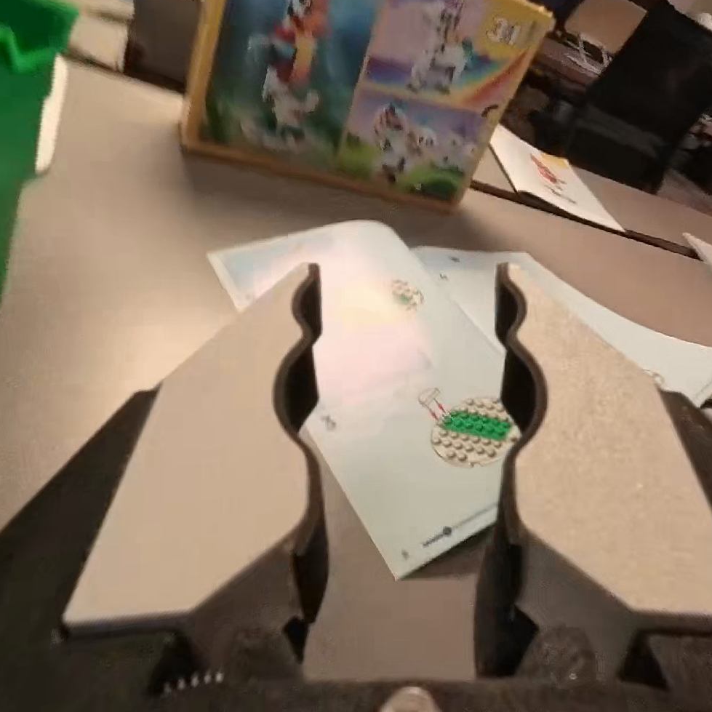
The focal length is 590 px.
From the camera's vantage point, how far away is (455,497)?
0.204 meters

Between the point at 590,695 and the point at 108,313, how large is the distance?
0.709 feet

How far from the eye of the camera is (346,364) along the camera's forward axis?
0.789 feet

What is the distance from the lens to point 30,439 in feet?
0.602

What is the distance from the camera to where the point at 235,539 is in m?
0.073

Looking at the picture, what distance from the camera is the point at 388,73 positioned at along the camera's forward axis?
338 millimetres

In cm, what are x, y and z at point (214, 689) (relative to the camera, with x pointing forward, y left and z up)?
(5.6, 1.2, -2.9)

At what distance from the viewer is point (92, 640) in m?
0.065

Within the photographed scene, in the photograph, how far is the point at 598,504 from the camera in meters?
0.073

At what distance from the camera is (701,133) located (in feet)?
8.064

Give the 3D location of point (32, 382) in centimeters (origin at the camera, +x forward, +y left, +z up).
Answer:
(19.8, 10.0, -0.7)

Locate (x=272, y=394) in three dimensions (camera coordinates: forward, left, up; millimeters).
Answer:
(95, 12, -6)

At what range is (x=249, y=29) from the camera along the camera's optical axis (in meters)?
0.308
